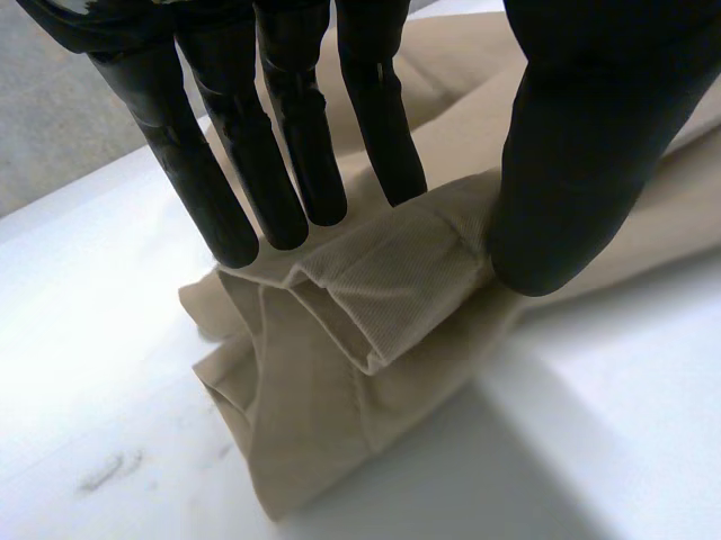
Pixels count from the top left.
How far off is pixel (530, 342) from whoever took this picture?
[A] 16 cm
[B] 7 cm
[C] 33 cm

A

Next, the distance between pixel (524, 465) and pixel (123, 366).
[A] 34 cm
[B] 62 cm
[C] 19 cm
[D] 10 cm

C

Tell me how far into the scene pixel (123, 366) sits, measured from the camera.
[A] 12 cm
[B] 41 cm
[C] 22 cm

C

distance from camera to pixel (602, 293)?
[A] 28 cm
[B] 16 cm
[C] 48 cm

B

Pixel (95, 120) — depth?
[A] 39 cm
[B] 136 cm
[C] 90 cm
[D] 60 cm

D

